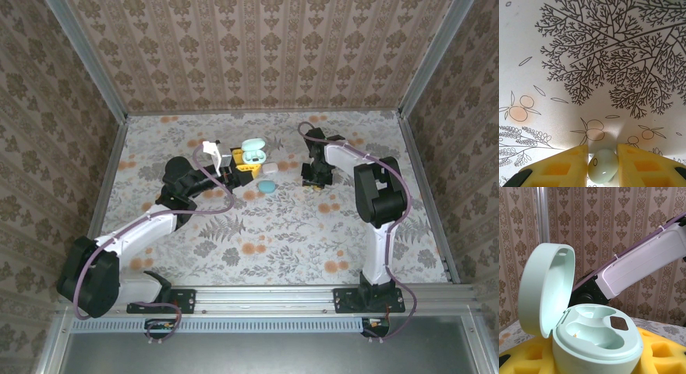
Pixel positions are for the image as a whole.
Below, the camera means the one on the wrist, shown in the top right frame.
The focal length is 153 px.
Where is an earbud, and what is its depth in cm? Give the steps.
Location: (602, 168)
Opposite edges: (591, 159), (615, 173)
Size in pixels = sqrt((615 - 591)^2 + (173 - 159)^2) = 28 px
Real size ≈ 1.6 cm
Depth = focal length * real size / size in pixels = 153 * 1.6 / 28 = 8.7 cm
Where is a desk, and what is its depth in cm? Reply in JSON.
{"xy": [591, 58], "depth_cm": 7.4}
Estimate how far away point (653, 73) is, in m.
0.074
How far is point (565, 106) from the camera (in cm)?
8.5
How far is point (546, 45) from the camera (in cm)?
7.4
